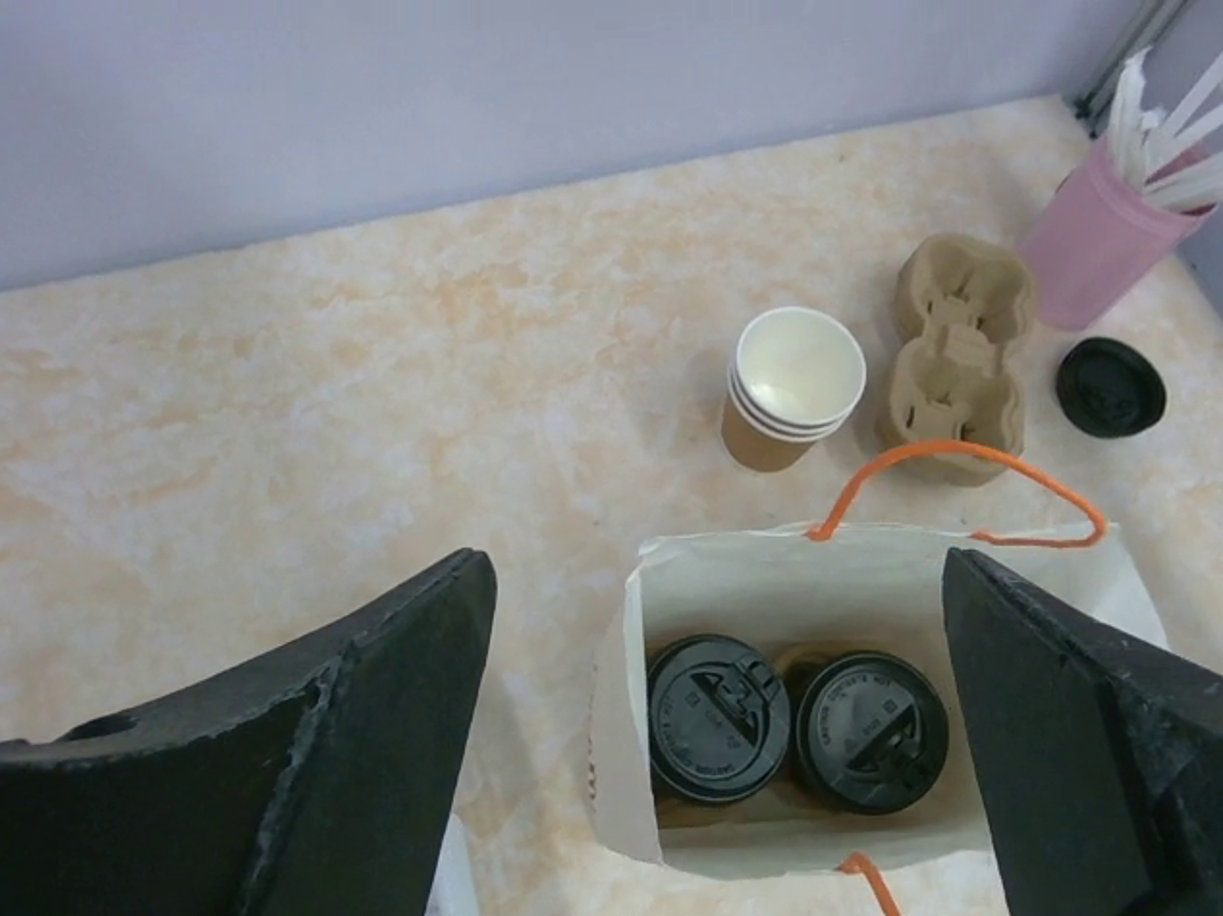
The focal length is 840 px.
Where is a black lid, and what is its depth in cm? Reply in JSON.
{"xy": [722, 708], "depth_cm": 44.5}
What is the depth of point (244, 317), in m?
0.613
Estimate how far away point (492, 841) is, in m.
0.502
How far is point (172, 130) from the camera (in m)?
0.541
